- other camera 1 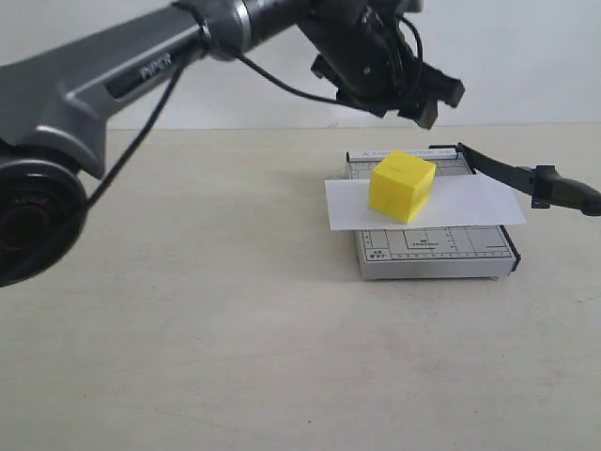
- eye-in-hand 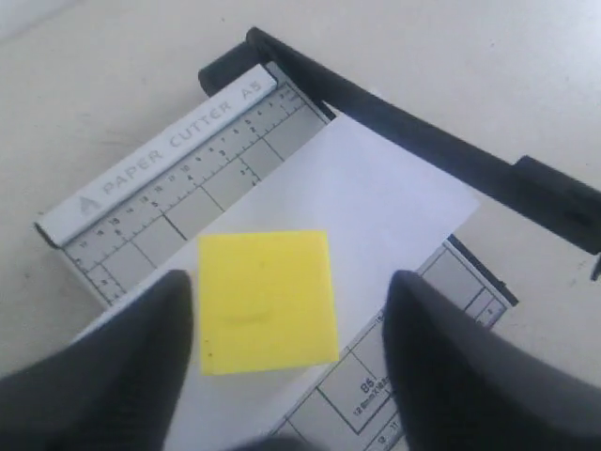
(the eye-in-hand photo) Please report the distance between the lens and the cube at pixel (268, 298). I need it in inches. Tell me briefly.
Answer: Maybe 8.2 inches.
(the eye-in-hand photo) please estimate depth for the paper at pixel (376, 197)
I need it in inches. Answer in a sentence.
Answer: The paper at pixel (376, 197) sits about 11.4 inches away.
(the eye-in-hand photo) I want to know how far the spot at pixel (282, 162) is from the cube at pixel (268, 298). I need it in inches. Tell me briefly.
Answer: Approximately 4.1 inches.
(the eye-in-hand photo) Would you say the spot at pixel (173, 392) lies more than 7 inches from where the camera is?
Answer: No
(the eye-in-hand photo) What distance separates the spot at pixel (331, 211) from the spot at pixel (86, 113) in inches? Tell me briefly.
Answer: Roughly 7.0 inches in a straight line.
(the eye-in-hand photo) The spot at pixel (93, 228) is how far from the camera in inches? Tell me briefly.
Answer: Roughly 10.1 inches from the viewpoint.
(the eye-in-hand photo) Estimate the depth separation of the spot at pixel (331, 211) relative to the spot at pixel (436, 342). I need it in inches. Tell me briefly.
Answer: About 7.5 inches.
